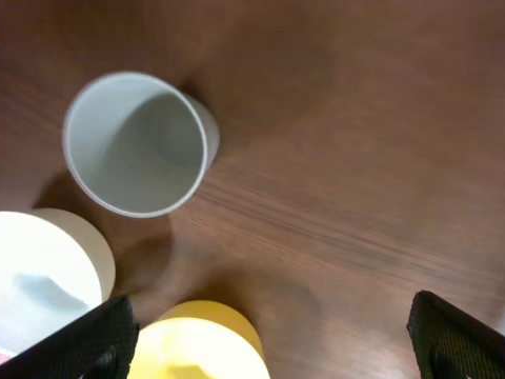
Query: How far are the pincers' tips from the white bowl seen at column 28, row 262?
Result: 0.296 m
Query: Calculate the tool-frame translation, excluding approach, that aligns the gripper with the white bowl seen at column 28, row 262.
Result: left by 0.216 m / down by 0.115 m
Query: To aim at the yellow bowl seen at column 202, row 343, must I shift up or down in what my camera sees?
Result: down
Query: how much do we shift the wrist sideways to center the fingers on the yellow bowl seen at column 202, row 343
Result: left by 0.066 m
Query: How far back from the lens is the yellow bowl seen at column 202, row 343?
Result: 0.306 m
